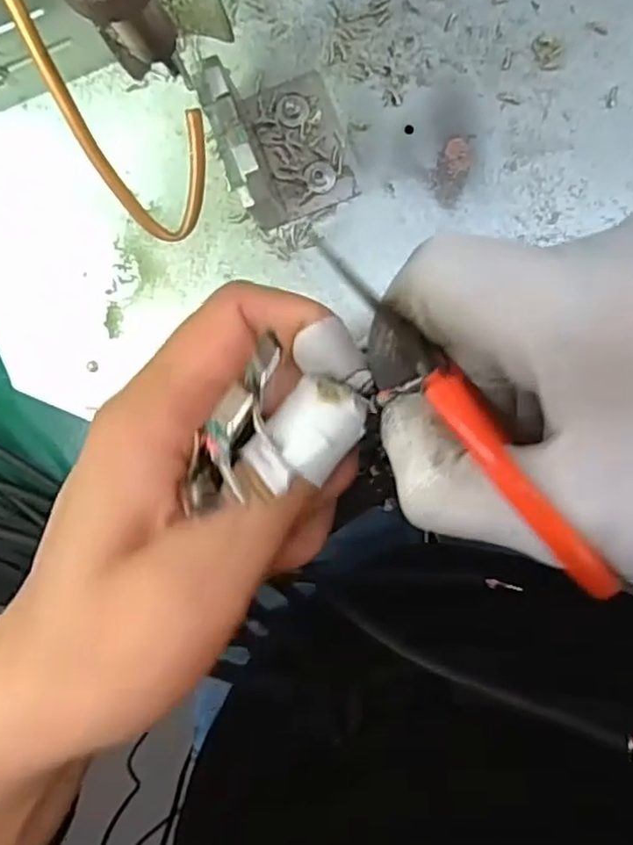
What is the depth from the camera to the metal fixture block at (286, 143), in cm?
22.9
